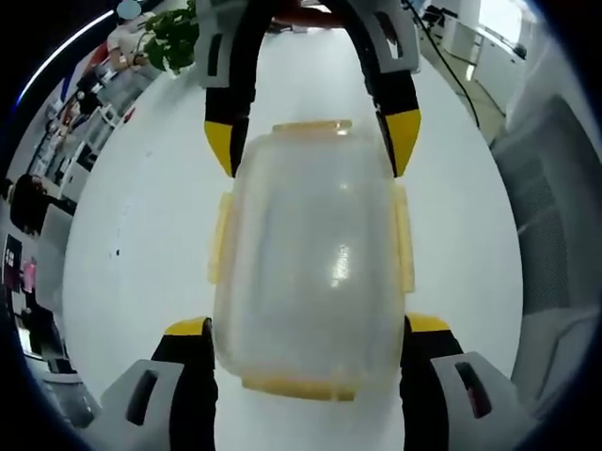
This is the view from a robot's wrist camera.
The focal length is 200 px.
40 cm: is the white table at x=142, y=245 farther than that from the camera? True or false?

false

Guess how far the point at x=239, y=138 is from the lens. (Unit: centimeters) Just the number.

11.9

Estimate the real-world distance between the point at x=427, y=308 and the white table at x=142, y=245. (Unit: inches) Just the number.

14.0

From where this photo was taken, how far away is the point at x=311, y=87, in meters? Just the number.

0.268

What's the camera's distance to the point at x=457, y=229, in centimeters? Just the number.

16.0

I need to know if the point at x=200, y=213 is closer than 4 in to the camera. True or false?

false

